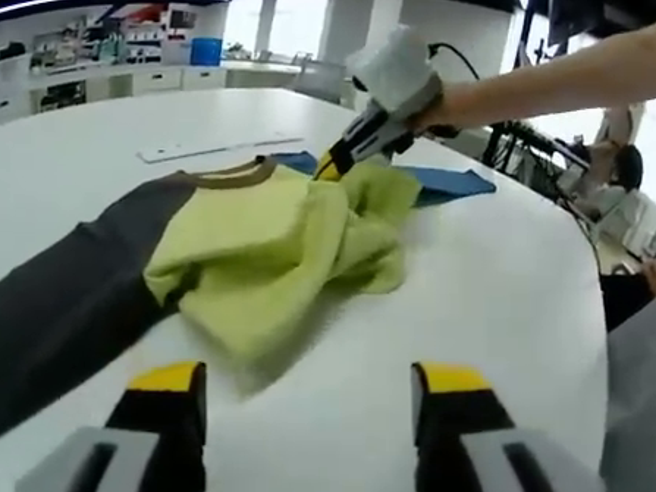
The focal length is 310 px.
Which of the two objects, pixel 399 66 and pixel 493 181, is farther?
pixel 493 181

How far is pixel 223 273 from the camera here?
0.201 metres

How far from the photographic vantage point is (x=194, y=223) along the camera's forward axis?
0.827ft

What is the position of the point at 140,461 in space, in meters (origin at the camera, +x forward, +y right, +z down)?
(0.049, -0.042, 0.051)

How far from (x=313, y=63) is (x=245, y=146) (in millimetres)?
2819

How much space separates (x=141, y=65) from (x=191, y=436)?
2970 millimetres

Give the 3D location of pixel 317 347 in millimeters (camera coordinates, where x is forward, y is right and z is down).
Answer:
(196, -6, 67)

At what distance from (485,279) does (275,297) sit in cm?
22.3

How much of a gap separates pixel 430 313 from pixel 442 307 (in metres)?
0.017

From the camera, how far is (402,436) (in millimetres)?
147

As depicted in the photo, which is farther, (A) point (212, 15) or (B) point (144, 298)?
(A) point (212, 15)

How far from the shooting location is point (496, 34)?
10.941 ft

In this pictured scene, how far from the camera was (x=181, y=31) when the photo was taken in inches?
147.91

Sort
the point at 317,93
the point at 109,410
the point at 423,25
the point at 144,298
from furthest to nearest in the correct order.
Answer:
the point at 423,25
the point at 317,93
the point at 144,298
the point at 109,410

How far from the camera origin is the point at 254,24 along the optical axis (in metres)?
5.261

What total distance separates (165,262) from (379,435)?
0.173 metres

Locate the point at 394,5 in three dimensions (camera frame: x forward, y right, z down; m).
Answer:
(3.465, 1.052, -3.526)

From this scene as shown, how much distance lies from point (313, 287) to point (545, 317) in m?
0.246

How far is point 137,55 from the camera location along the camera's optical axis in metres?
4.413

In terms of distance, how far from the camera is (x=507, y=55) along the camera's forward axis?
133.26 inches

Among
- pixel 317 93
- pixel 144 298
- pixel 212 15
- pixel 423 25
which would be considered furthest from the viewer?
pixel 212 15

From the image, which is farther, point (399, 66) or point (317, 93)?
point (317, 93)

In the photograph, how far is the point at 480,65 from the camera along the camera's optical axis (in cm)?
370.3
